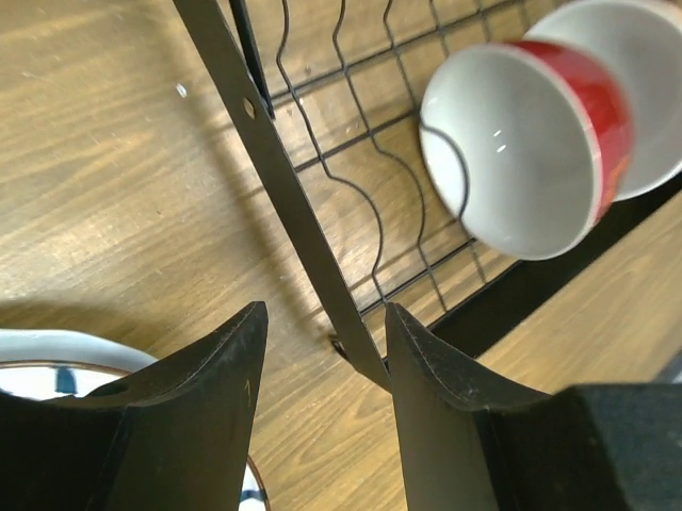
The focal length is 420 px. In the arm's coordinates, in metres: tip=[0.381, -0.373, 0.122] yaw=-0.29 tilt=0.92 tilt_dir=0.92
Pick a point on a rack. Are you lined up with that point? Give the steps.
Rack: at (368, 58)
Going straight down, the gripper lands at: (259, 287)
Offset right in the picture ≈ 0.066 m
Offset up in the picture ≈ 0.139 m
Picture right, in the arm's axes = (cos(yaw), sin(yaw)) = (cos(-0.29), sin(-0.29)) = (0.958, -0.286)
Picture up, in the arm's axes = (-sin(yaw), cos(yaw)) = (0.286, 0.958)
Move = offset right × picture right + offset up × picture up = 0.066 × (0.958, -0.286) + 0.139 × (0.286, 0.958) = (0.103, 0.114) m
Goal = tip + move = (0.381, -0.373) + (0.103, 0.114) = (0.484, -0.259) m
Distance to move = √(0.103² + 0.114²) = 0.154 m
Lined up (within 0.02 m)? 0.154 ≥ 0.02, so no
